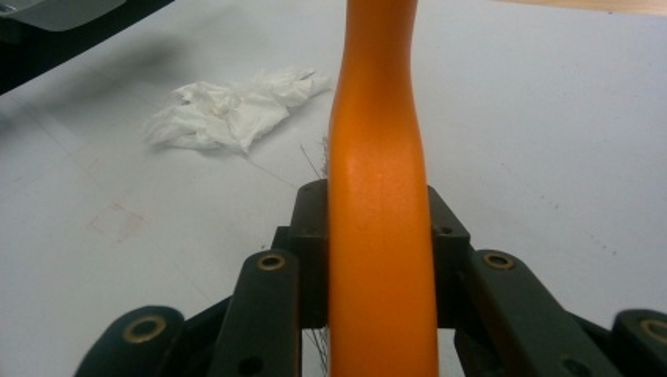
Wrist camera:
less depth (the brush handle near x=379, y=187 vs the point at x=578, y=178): The brush handle near x=379, y=187
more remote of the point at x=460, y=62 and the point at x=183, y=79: The point at x=183, y=79
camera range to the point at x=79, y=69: 46.3 centimetres
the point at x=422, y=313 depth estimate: 6.8 centimetres
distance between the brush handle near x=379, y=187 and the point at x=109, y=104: 41.8 centimetres
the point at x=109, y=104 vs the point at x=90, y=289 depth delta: 15.8 centimetres
